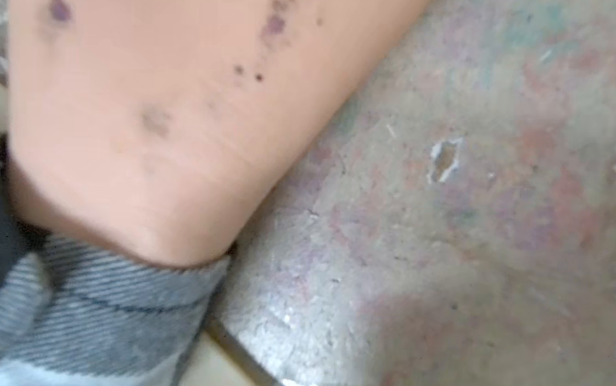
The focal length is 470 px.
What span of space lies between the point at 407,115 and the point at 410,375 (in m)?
0.059

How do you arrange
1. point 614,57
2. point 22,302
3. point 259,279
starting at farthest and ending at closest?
point 259,279, point 614,57, point 22,302

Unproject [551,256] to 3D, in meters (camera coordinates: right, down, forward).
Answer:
(0.054, 0.013, 0.105)

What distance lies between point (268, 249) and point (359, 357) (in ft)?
0.112

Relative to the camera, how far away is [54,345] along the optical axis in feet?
0.269

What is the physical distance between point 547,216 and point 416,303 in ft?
0.114

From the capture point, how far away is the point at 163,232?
0.085 m

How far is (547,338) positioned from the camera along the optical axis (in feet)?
0.351

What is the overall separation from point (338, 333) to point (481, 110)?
0.061 metres

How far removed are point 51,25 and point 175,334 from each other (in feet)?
0.191

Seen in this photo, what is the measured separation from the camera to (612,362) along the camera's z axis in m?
0.104

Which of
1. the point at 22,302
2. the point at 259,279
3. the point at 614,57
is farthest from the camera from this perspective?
the point at 259,279

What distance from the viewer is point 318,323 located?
122mm

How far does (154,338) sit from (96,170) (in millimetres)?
31

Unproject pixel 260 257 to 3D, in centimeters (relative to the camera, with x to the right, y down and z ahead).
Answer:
(-1.2, 1.6, 12.5)

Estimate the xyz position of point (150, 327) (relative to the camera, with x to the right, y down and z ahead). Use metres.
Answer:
(-0.029, 0.023, 0.089)

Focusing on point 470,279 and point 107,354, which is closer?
point 107,354

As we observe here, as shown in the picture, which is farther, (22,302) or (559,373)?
(559,373)

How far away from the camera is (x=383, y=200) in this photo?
0.115 metres

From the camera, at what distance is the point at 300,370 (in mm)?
124

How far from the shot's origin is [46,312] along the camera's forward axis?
80 millimetres

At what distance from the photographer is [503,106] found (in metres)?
0.106

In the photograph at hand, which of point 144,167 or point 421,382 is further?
point 421,382
